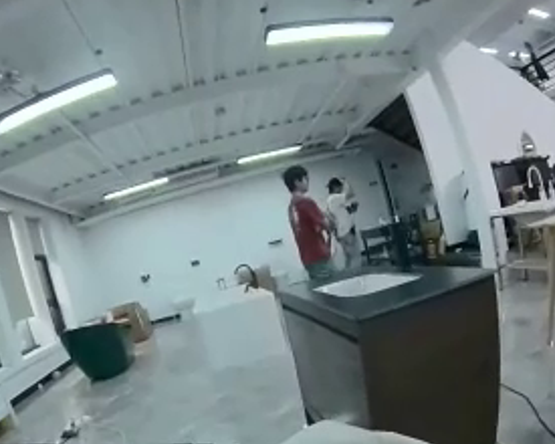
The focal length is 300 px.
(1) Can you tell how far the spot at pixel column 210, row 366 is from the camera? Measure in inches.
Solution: Around 98.2 in.
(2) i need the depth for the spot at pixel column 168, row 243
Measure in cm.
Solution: The depth is 478.9 cm.
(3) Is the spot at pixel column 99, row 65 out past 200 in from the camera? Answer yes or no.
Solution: no
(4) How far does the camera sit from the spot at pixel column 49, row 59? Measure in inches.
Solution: The depth is 77.3 in.
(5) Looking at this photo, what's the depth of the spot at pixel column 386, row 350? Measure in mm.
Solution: Approximately 723 mm.
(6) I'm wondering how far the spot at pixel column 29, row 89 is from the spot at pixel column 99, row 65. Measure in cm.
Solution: Just about 66.9 cm.
